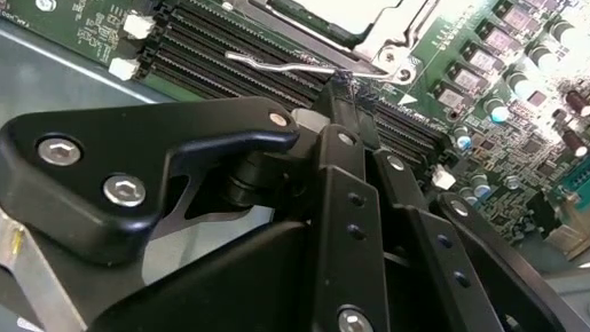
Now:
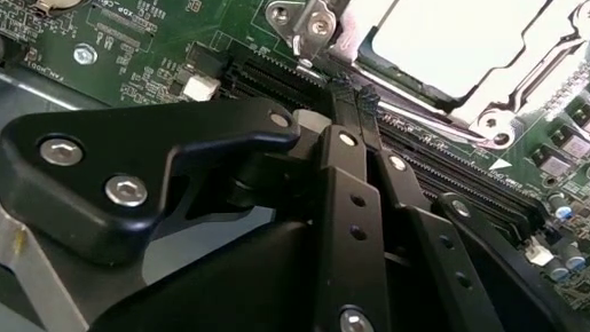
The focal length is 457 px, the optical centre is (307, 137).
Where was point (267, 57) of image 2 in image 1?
[198, 3]
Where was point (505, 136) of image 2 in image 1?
[407, 73]
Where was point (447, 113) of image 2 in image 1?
[351, 50]
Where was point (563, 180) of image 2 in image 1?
[464, 114]
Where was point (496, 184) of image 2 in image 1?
[406, 118]
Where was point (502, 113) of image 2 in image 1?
[398, 49]
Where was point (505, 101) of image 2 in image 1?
[402, 39]
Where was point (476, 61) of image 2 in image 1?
[368, 1]
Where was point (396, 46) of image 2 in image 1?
out of view
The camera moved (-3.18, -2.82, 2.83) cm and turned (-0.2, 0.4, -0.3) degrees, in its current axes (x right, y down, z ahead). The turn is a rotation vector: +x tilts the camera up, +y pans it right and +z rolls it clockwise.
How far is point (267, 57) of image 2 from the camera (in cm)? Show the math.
Same point in image 1: (198, 3)
Lens distortion: small
With the camera's turn undone = (198, 3) rotated by (0.2, -0.4, 0.3) degrees = (195, 0)
Shift in x = 195 - 267 = -72 px
Pixels from centre = 195 - 307 = -112 px
Depth = (focal length × move right - pixels from centre × move ahead) / shift = (457 × (-3.18) - (-112) × 2.83) / (-72) = (-1453.26 - (-316.96)) / (-72) = -1136.3 / (-72) = 15.8 cm
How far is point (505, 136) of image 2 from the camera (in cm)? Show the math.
Same point in image 1: (407, 73)
Lens distortion: small
With the camera's turn undone = (407, 73) rotated by (0.2, -0.4, 0.3) degrees = (404, 72)
Shift in x = 404 - 505 = -101 px
Pixels from centre = 404 - 307 = 97 px
Depth = (focal length × move right - pixels from centre × move ahead) / shift = (457 × (-3.18) - 97 × 2.83) / (-101) = (-1453.26 - 274.51) / (-101) = -1727.77 / (-101) = 17.1 cm
